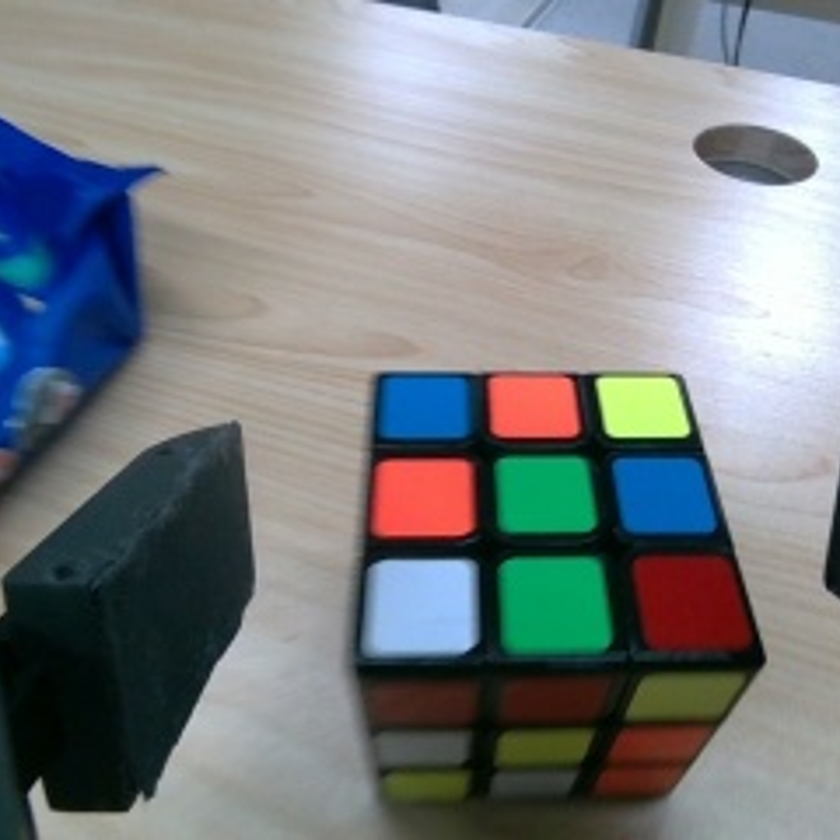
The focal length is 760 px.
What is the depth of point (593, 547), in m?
0.10
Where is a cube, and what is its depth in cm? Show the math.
Pixel: (558, 645)
Edges: (358, 586), (743, 586)
Span in pixels = 743 - 358 = 385 px
Actual span ≈ 4.6 cm
Distance from the camera = focal length × actual span / span in pixels = 760 × 4.6 / 385 = 9.1 cm
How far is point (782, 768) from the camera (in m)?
0.15
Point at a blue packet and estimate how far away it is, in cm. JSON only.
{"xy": [1, 215], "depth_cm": 23.0}
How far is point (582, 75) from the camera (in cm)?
35.4
